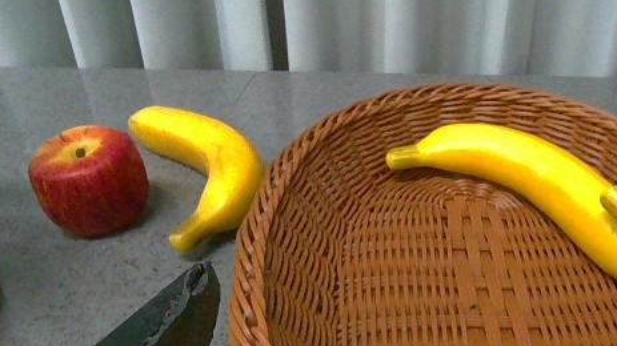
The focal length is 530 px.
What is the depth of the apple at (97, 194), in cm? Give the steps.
True size ≈ 7.5 cm
Opposite edges: (67, 131), (115, 232)
Apparent size = √((115 - 67)² + (232 - 131)²) = 112 px
Distance = focal length · true size / apparent size = 530 · 7.5 / 112 = 35.5 cm
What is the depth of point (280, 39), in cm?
63.2
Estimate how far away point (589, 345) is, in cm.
26.8
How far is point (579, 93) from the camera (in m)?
0.581
